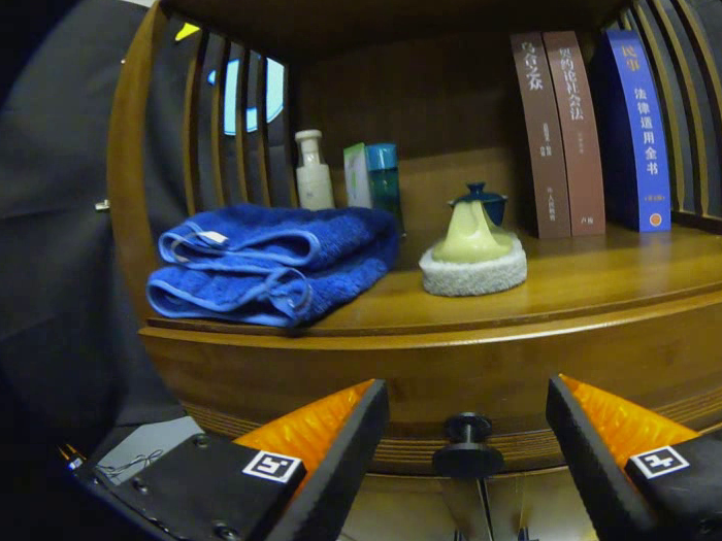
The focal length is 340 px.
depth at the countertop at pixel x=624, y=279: 157 mm
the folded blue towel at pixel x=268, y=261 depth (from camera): 216 mm
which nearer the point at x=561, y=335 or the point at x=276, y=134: the point at x=561, y=335
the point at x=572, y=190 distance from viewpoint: 279 mm
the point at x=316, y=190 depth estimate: 414 mm
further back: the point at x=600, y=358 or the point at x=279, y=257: the point at x=279, y=257
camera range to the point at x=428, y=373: 159 mm
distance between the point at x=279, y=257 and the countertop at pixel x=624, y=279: 219 mm
